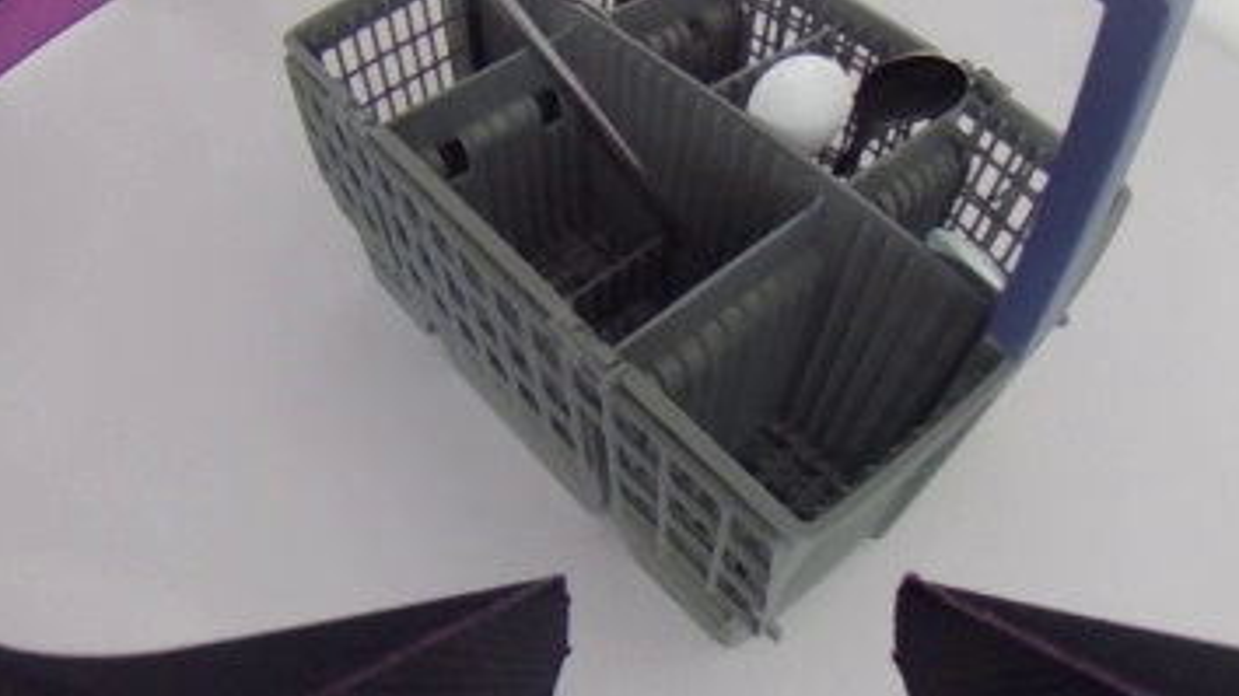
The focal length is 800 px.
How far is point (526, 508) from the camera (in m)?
0.259
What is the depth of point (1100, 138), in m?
0.120
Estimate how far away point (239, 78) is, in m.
0.358
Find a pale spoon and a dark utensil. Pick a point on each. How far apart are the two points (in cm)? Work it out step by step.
Pale spoon: pixel (792, 103), depth ~ 19.2 cm
Dark utensil: pixel (897, 113), depth ~ 22.9 cm
Offset across the image ~ 3.6 cm
Depth offset = 22.9 - 19.2 = 3.7 cm
Distance = sqrt(offset across the image**2 + depth offset**2) = sqrt(3.6**2 + 3.7**2) = 5.2 cm
